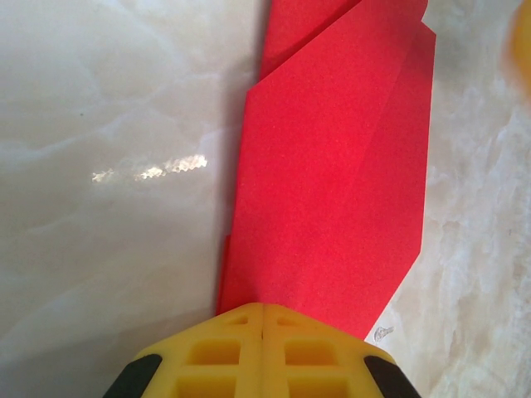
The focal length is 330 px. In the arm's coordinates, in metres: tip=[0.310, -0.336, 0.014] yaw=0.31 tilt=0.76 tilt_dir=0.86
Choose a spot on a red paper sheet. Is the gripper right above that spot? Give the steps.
Red paper sheet: pixel (325, 240)
Where the gripper would land: (256, 317)
Offset right in the image ~ 0.024 m
Offset up in the image ~ 0.021 m
Image right, in the arm's axes = (cos(yaw), sin(yaw)) = (cos(0.31), sin(0.31)) = (0.952, 0.305)
Image up, in the arm's axes = (-sin(yaw), cos(yaw)) = (-0.305, 0.952)
Move = offset right * image right + offset up * image up = 0.024 * (0.952, 0.305) + 0.021 * (-0.305, 0.952) = (0.016, 0.027) m
New position = tip + move = (0.310, -0.336) + (0.016, 0.027) = (0.326, -0.309) m
Distance to move = sqrt(0.016**2 + 0.027**2) = 0.031 m
Lined up (within 0.02 m)? 0.031 >= 0.02, so no
